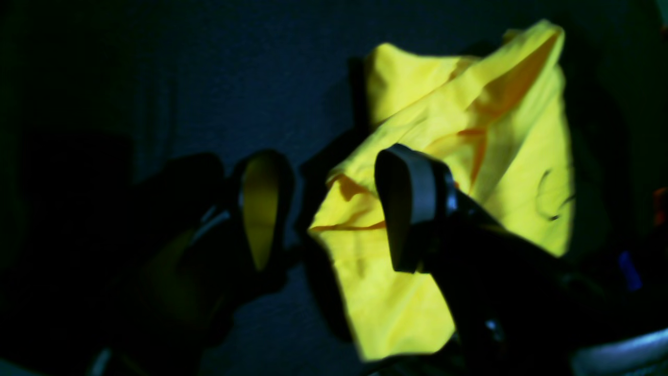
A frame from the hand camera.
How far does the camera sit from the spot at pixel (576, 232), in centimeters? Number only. 30.9
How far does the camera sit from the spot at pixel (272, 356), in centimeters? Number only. 17.7
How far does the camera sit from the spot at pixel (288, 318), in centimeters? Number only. 18.4
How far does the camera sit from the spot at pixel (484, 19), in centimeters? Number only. 29.3
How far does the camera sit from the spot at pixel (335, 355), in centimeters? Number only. 19.3
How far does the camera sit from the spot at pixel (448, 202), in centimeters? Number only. 7.6
